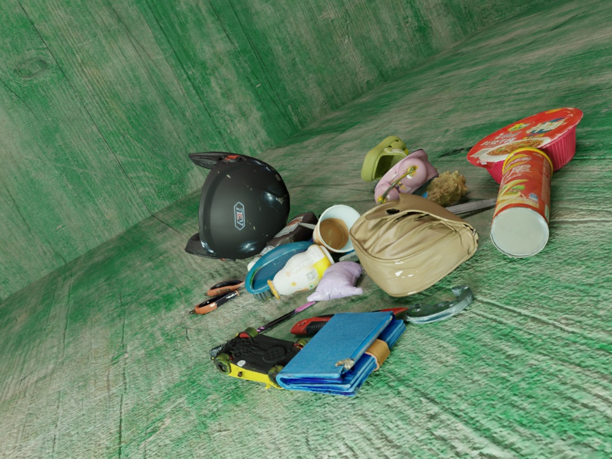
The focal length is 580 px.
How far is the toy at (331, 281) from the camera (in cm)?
88.0
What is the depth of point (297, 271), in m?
0.92
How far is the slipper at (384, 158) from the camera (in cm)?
133.8
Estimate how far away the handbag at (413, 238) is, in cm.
82.4
